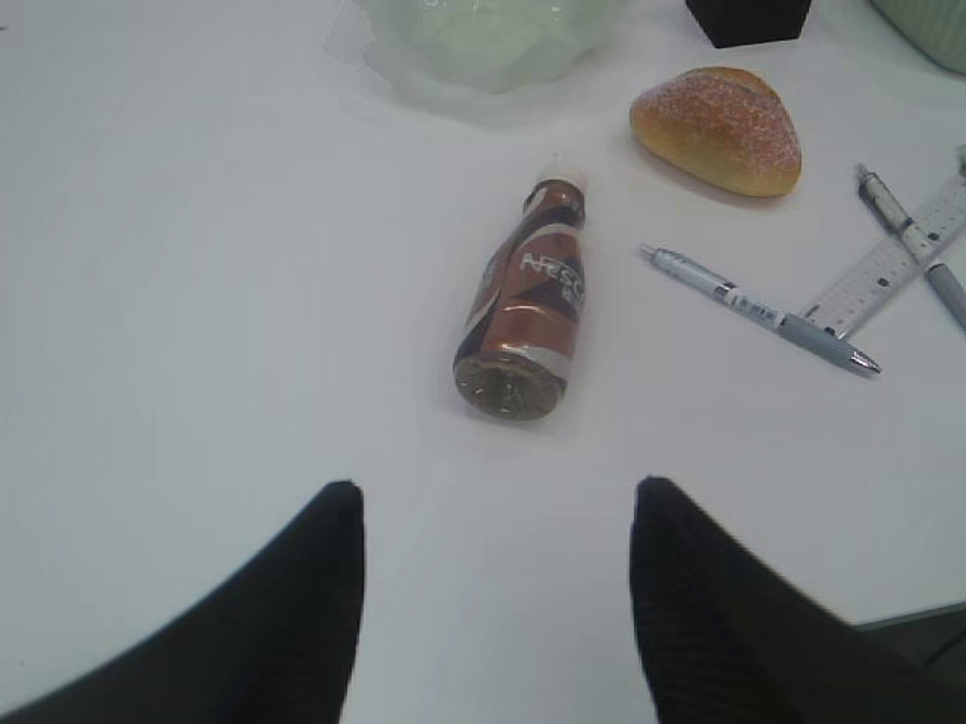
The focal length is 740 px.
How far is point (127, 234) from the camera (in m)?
0.474
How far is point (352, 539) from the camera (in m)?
0.110
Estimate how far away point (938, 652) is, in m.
0.329
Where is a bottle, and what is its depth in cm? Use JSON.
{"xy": [510, 365], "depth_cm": 35.4}
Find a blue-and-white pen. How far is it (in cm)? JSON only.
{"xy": [675, 264], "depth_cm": 44.8}
